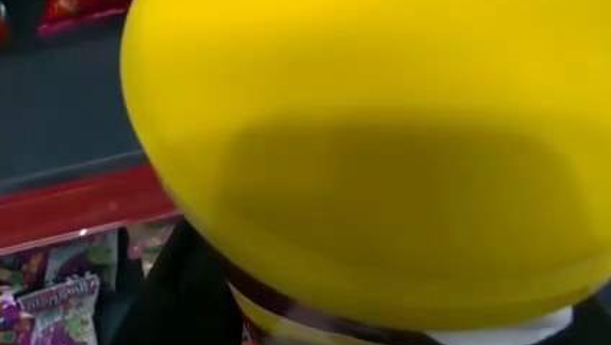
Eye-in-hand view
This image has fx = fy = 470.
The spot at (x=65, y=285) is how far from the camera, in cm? Around 67.6 cm
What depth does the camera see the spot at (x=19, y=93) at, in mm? Around 355 mm
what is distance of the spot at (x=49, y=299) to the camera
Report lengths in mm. Around 664 mm
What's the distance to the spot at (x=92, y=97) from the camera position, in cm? Around 34.6 cm
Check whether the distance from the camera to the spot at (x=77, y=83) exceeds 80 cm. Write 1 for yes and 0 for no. 0
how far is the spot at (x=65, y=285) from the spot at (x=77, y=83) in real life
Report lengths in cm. Around 42.6 cm
